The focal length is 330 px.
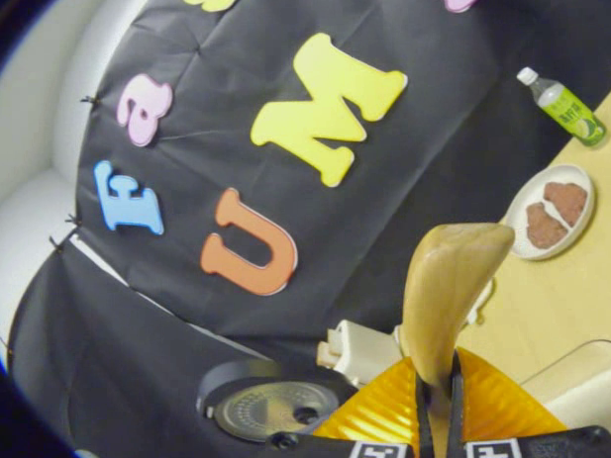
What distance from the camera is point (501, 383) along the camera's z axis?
0.280 feet

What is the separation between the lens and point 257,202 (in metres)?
0.902

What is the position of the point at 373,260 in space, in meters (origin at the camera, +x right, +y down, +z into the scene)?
(0.188, 0.100, 0.866)

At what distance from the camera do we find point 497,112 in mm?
590

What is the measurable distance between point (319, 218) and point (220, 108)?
46.5 centimetres

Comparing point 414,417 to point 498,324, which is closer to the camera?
point 414,417

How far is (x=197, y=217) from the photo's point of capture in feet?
3.135

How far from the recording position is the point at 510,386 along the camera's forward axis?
0.268 ft

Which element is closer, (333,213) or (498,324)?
(498,324)

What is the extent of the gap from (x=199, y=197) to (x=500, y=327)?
87.4 centimetres

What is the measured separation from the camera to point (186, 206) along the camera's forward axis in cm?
95.2

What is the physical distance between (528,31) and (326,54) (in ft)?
1.652

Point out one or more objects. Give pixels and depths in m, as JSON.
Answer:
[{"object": "wooden spoon", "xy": [444, 286], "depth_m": 0.087}]

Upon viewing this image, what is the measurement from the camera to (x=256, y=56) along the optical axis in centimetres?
75.1

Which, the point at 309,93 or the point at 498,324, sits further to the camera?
the point at 309,93

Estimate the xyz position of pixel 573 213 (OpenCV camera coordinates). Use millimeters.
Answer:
(416, -30, 369)

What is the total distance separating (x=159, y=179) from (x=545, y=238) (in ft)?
3.445

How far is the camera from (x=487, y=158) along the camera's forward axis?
2.122 feet
